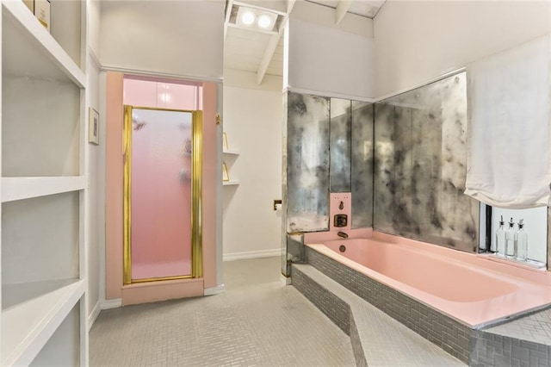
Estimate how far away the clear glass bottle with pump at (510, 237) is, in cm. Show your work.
Edge pixels: (510, 217), (510, 257)
Physical size: about 29.7 cm
Size in pixels = 257 - 217 = 40 px
Focal length: about 280 px
Distance = focal length * physical size / size in pixels = 280 * 29.7 / 40 = 207.9 cm
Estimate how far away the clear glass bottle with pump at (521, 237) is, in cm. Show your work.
Edge pixels: (521, 218), (521, 260)
Physical size: about 30.4 cm
Size in pixels = 260 - 218 = 42 px
Distance = focal length * physical size / size in pixels = 280 * 30.4 / 42 = 202.7 cm
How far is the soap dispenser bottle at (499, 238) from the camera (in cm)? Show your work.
Edge pixels: (502, 215), (500, 255)
Physical size: about 31.1 cm
Size in pixels = sqrt((502 - 500)^2 + (255 - 215)^2) = 40 px
Distance = focal length * physical size / size in pixels = 280 * 31.1 / 40 = 217.7 cm
